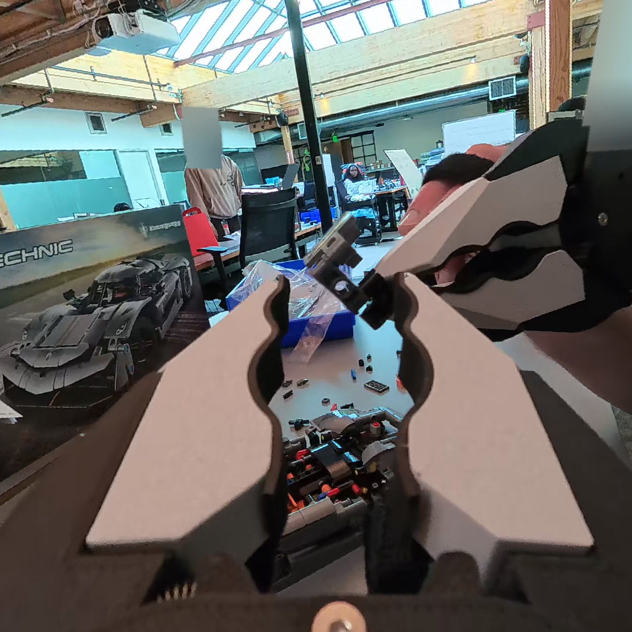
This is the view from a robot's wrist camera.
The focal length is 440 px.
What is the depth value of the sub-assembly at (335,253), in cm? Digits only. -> 15.1
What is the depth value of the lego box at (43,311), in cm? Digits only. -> 55.6
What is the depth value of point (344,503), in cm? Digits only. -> 32.5
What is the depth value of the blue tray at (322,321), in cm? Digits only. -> 71.2
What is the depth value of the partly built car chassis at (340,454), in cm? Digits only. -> 37.4
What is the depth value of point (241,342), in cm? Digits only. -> 10.3
